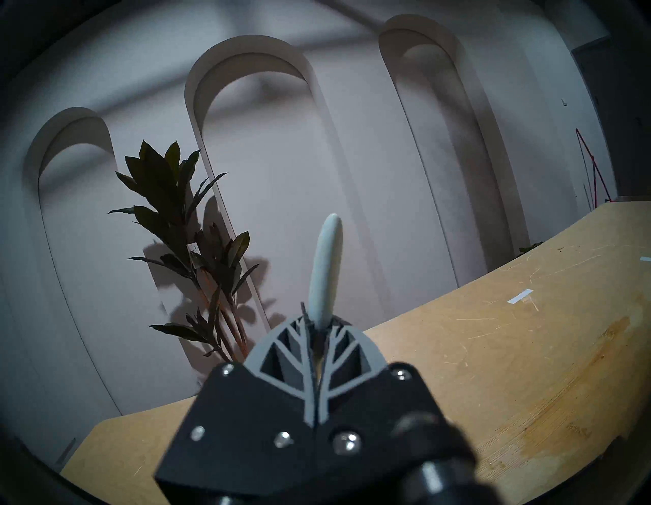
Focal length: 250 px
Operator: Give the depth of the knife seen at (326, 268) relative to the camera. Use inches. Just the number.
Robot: 4.9
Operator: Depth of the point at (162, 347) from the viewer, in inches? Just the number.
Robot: 59.5
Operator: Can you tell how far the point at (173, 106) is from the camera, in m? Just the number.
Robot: 1.295
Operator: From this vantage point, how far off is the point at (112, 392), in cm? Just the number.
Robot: 146.2
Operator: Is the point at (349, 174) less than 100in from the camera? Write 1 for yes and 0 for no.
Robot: 1
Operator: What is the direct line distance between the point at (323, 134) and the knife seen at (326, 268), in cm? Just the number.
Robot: 172.4
